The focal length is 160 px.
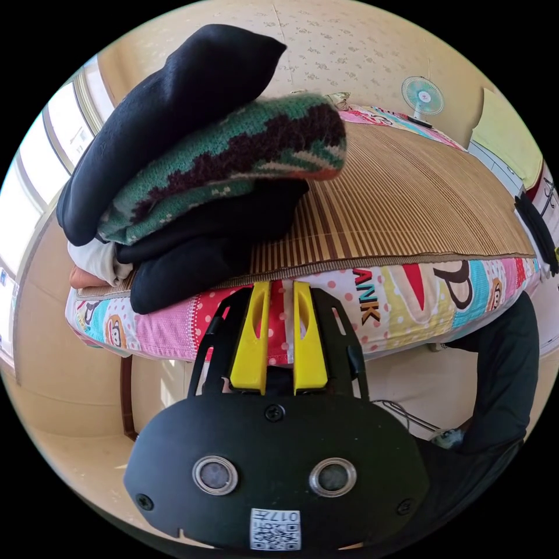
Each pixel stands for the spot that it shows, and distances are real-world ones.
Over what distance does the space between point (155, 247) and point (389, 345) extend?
0.418 m

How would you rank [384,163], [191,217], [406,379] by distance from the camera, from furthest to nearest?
[406,379], [384,163], [191,217]

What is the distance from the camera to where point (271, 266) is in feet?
0.827

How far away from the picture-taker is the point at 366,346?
0.211 metres

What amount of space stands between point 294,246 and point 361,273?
0.112 m

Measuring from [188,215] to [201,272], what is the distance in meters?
0.088

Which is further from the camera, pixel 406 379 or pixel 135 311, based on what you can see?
pixel 406 379

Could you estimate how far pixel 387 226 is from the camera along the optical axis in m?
0.249

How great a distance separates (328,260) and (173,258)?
0.233 meters

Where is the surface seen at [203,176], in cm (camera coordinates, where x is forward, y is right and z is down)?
(11.8, -6.9, -9.7)

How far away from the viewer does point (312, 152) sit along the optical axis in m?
0.109

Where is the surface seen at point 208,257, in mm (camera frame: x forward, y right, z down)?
(197, -93, -35)

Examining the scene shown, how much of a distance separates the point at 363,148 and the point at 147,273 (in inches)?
29.40

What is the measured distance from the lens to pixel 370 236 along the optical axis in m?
0.242

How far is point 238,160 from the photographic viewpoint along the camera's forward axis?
110mm

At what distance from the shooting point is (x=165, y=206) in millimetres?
183

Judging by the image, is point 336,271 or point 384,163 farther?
point 384,163

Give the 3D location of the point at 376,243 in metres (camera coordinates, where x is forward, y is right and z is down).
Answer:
(0.234, 0.154, -0.067)

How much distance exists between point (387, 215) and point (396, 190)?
13.2 centimetres

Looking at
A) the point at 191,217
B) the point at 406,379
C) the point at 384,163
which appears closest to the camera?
the point at 191,217

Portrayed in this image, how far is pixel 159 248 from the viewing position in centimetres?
23.6

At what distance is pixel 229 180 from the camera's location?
0.136 meters

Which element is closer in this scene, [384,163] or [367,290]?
[367,290]
